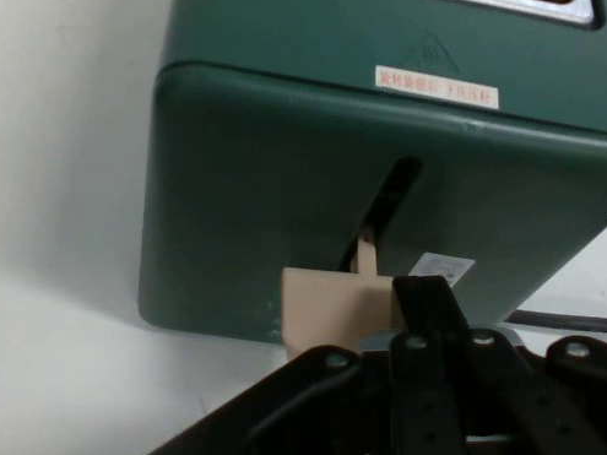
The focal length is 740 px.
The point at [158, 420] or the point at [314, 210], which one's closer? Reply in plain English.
The point at [314, 210] is closest.

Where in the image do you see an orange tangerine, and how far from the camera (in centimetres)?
This photo doesn't show any orange tangerine.

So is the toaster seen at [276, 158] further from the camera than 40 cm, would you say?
nope

